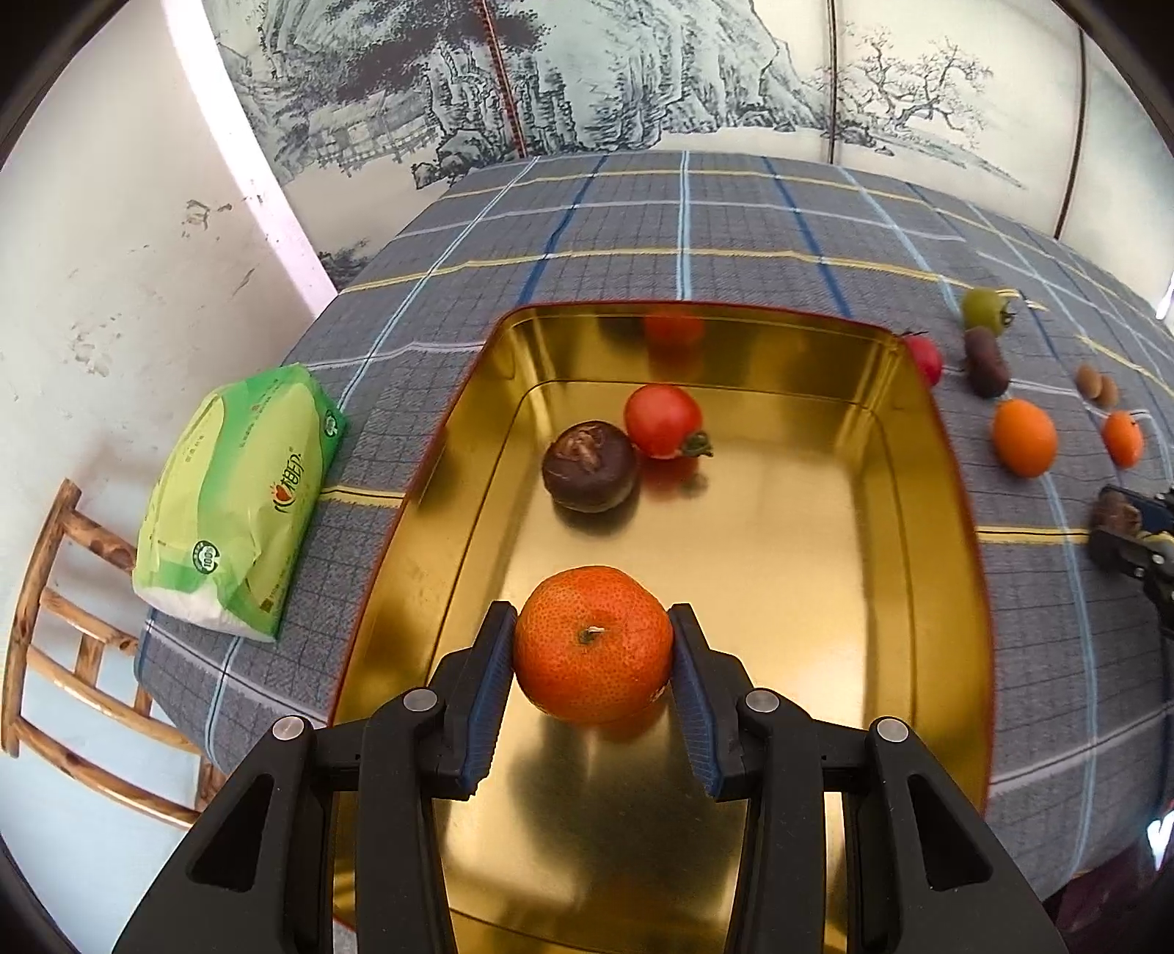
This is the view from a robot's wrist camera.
With a gradient filter shading the upper part of the frame, which of the small orange at (593,637) or the dark brown fruit at (588,465) receives heavier shading? The dark brown fruit
If depth keying removed only the more distant of the red fruit at (662,419) and the small orange at (593,637), would the small orange at (593,637) disappear from the picture? No
